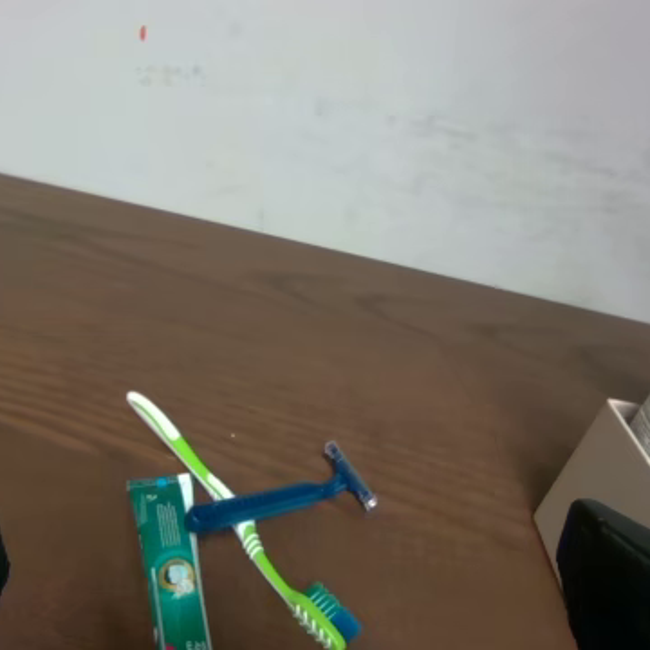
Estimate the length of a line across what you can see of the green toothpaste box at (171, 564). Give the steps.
Real span ≈ 2.3 cm
Edge pixels: (143, 568), (197, 561)
Span in pixels = √((197 - 143)² + (568 - 561)²) = 54 px
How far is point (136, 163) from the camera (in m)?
0.601
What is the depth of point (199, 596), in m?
0.243
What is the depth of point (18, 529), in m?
0.275
